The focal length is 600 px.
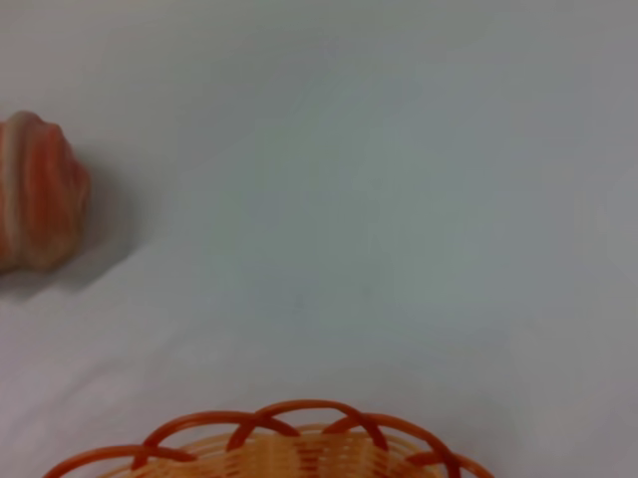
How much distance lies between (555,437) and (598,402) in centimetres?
2.1

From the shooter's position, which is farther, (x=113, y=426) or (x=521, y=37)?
(x=521, y=37)

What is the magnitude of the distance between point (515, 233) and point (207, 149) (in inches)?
5.27

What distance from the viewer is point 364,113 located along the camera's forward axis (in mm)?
269

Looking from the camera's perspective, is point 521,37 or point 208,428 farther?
point 521,37

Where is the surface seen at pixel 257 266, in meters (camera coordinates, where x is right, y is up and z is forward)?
(-0.027, -0.010, 0.240)

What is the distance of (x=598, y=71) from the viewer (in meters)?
0.28

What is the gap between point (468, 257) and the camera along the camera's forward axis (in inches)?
9.56

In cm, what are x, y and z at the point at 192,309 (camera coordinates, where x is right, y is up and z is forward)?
(-5.1, -2.7, 23.3)

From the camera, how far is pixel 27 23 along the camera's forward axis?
286 millimetres

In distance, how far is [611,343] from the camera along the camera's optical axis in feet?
0.75

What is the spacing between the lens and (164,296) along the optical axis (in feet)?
0.77

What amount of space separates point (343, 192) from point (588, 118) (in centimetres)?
11.5

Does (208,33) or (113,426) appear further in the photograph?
(208,33)

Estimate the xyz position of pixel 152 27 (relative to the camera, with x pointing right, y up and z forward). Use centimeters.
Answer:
(-8.1, 10.0, 28.6)

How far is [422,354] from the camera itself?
0.747 ft

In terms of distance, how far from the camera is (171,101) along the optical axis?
0.27 m

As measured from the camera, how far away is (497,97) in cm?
27.3

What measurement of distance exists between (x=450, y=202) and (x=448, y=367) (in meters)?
0.07

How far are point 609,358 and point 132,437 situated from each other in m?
0.17

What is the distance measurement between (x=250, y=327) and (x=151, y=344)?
37 millimetres
